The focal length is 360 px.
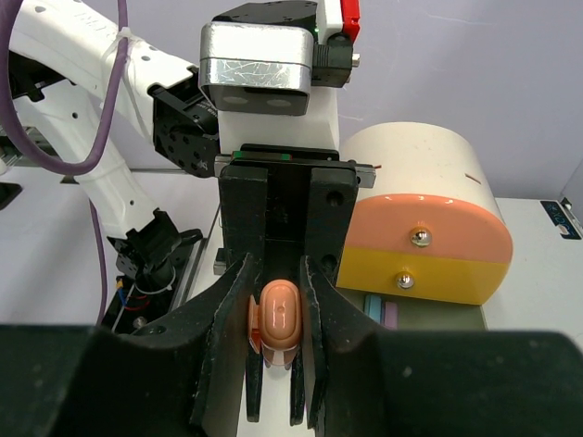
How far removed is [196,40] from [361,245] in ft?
1.547

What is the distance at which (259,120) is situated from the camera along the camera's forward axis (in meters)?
0.164

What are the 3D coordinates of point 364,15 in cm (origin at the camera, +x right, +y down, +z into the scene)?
(11.8, -32.9, 58.7)

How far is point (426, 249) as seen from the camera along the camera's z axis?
410mm

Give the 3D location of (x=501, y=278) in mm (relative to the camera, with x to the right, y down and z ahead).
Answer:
(250, 71, 425)

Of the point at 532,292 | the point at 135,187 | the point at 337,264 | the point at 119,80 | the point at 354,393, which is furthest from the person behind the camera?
the point at 532,292

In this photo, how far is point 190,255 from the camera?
2.080 feet

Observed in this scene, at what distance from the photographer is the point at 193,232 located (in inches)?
24.31

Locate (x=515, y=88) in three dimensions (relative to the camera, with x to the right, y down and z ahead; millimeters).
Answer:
(400, -232, 642)

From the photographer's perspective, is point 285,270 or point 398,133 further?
point 398,133

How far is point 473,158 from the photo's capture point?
417 mm

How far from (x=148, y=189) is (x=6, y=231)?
0.895 feet

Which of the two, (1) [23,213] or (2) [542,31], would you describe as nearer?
(2) [542,31]

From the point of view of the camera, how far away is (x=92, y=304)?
56.7 centimetres

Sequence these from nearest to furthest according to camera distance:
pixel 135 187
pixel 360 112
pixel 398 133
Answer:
pixel 398 133, pixel 135 187, pixel 360 112

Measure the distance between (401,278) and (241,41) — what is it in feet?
1.232

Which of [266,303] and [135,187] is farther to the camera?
[135,187]

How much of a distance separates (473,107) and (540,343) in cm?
74.6

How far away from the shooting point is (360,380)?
47 mm

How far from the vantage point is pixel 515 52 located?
602 millimetres

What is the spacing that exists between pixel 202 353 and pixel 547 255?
712 millimetres

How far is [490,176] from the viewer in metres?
0.773

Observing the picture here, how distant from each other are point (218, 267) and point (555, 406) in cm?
20.7
